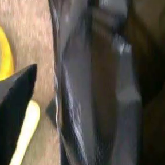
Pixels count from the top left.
Range to the spot at pixel [7, 97] in inches? Roughly is fine.
Answer: 4
What is the distance between the camera and the spot at pixel [44, 144] in inches? Roughly is fine.
Answer: 13
depth of the spot at pixel [35, 125]
(in inches) Roughly is fine.
Answer: 13
What's the depth of the spot at pixel [16, 47] in this frame in inches? Roughly is fine.
Answer: 14
Please estimate how far the spot at pixel [43, 103] lies from the spot at pixel [44, 144]. (in inches) Roughly is fine.
Answer: 2
please estimate depth for the spot at pixel [43, 103]
(in inches) Roughly is fine.
Answer: 14
